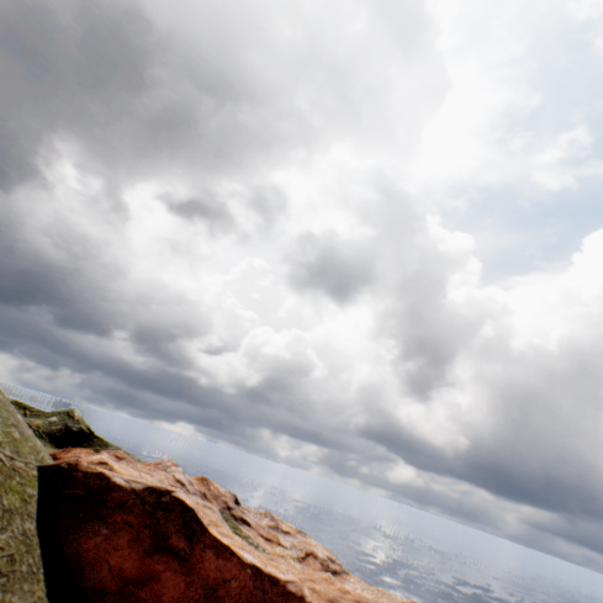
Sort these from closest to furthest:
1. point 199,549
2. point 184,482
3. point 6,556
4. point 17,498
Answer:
point 6,556 < point 17,498 < point 199,549 < point 184,482

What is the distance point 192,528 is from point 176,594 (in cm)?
365

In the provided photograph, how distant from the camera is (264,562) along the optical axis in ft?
104

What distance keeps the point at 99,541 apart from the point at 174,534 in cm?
463

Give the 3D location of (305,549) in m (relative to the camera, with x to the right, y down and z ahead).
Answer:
(0.76, 29.13, 49.51)

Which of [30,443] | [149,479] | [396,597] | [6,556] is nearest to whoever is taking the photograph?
[6,556]

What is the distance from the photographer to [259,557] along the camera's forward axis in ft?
106

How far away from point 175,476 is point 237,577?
47.4 feet

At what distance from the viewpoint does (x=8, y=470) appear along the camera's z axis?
27.5 meters

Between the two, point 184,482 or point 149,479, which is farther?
point 184,482

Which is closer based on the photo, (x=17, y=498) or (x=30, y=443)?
(x=17, y=498)

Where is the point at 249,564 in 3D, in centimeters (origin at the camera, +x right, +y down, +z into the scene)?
(-348, 1851, 3005)

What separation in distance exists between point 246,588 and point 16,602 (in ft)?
44.0

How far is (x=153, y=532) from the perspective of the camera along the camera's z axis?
97.3ft

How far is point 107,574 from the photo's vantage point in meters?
27.4

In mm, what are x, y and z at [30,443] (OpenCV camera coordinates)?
(-19616, 10162, 31237)

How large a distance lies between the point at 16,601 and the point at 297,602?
720 inches

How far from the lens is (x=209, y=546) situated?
29.4 m

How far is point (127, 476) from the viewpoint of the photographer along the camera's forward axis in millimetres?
32123

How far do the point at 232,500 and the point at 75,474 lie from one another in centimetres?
2264

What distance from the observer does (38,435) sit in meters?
44.5

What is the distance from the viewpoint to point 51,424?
47999 mm
